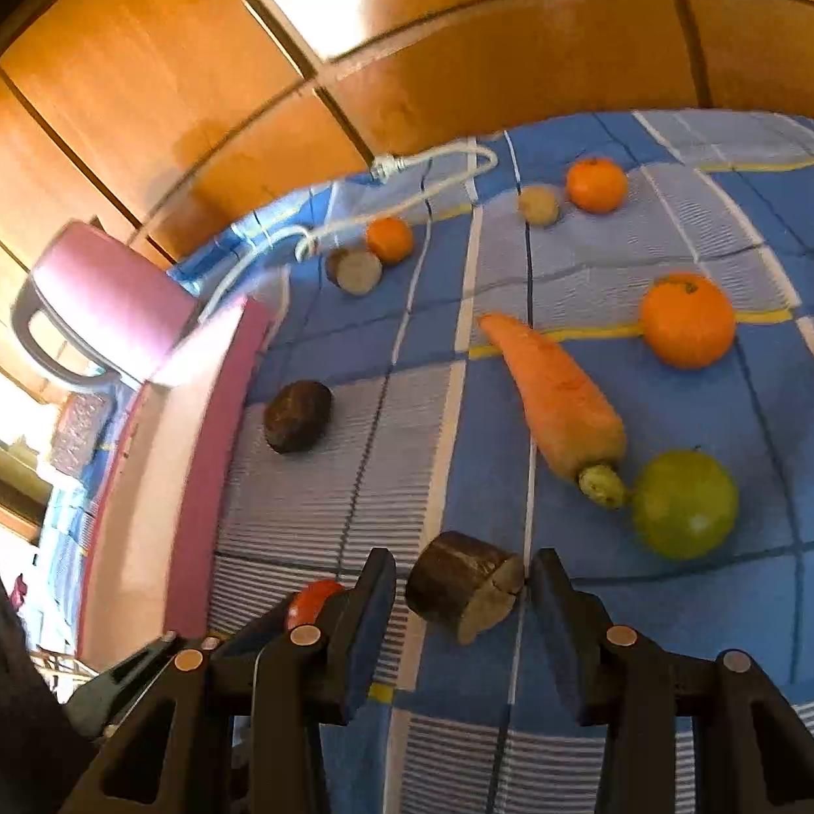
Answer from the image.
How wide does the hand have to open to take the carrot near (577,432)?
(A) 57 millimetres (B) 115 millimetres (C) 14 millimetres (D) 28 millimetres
(D) 28 millimetres
